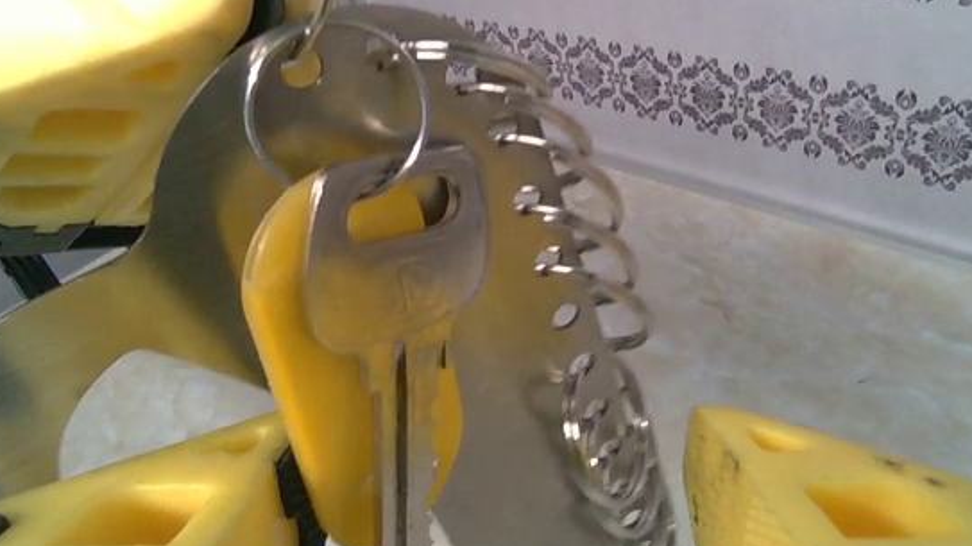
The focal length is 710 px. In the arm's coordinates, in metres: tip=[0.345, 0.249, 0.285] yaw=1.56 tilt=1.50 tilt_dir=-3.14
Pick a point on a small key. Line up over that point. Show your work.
Small key: at (385, 301)
Going straight down, the gripper lands at: (508, 441)
Offset right in the picture ≈ -0.007 m
Offset up in the picture ≈ -0.010 m, ignoring height (the point only appears above the landing spot because of the viewpoint)
Picture right, in the arm's axes = (cos(yaw), sin(yaw)) = (cos(1.56), sin(1.56)) = (0.011, 1.000)
Picture up, in the arm's axes = (-sin(yaw), cos(yaw)) = (-1.000, 0.011)
Move = offset right · picture right + offset up · picture up = -0.007 · (0.011, 1.000) + (-0.010) · (-1.000, 0.011) = (0.010, -0.007) m
New position = tip + move = (0.345, 0.249) + (0.010, -0.007) = (0.355, 0.242) m
Length of the move = √(0.010² + (-0.007)²) = 0.012 m
Lined up before moving (within 0.02 m)? 0.012 < 0.02, so yes
